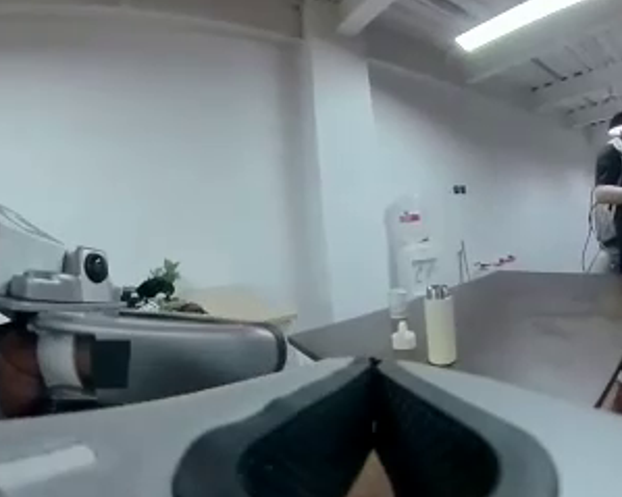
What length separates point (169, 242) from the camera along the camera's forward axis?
6.254 ft

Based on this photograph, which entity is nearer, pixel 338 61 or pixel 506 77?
pixel 338 61

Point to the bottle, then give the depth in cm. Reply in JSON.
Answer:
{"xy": [442, 325], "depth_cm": 58.6}

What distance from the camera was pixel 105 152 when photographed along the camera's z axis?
1.706 metres

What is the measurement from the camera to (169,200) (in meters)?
1.892

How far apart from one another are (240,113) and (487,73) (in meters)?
2.623

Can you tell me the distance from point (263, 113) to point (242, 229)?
2.716ft

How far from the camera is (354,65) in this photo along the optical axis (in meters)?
2.166

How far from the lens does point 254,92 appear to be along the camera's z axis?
207.6cm

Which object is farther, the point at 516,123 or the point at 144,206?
the point at 516,123

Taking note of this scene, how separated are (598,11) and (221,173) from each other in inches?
132.57

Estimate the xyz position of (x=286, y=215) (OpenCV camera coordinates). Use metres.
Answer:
(-0.179, -0.232, 2.229)

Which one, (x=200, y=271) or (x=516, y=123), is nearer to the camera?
(x=200, y=271)

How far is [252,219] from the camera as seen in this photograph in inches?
83.75

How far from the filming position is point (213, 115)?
197.0 centimetres

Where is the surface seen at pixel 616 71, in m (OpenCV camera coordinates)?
(3.891, -2.252, 2.480)

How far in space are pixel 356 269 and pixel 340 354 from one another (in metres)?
1.471

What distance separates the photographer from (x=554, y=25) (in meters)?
1.902
